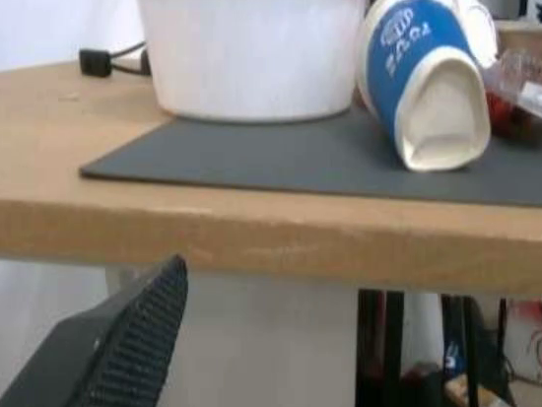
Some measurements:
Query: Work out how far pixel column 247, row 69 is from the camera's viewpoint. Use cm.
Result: 37.2 cm
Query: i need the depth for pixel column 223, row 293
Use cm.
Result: 96.2 cm
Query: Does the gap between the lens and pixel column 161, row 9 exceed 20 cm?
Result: Yes
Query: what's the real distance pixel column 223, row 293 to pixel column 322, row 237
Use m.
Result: 0.765 m
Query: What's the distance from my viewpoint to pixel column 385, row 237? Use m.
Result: 0.209 m
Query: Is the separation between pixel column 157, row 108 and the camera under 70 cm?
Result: Yes
